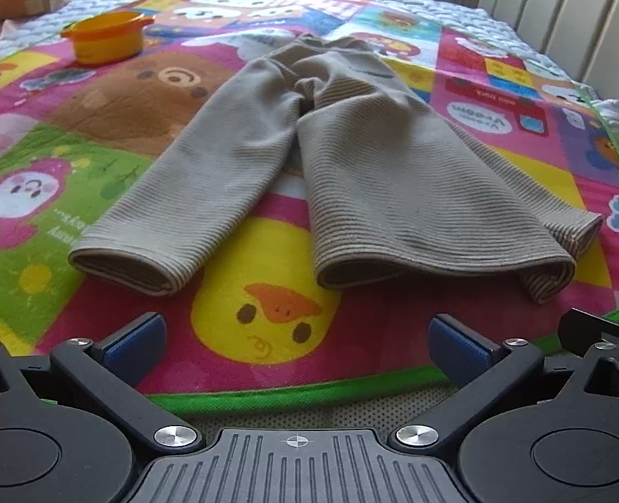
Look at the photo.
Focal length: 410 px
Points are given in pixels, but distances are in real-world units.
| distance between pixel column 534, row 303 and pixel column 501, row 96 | 40 centimeters |
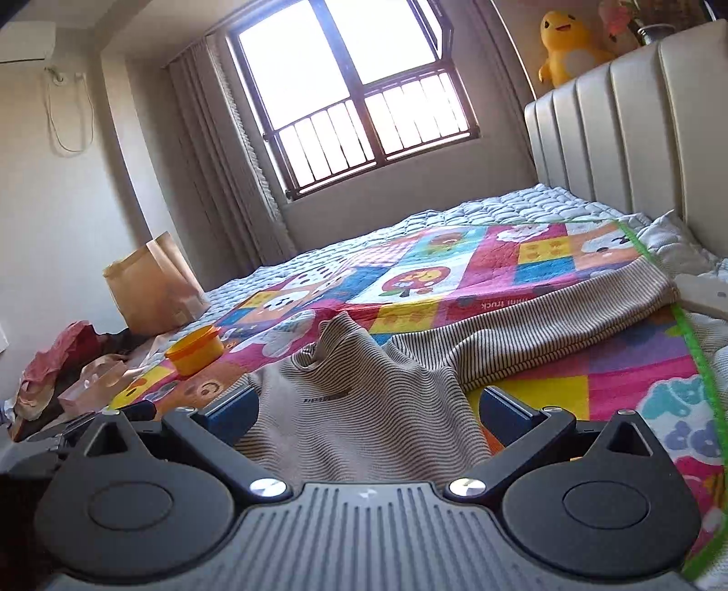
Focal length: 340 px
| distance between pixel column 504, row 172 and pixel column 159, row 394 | 235 centimeters |
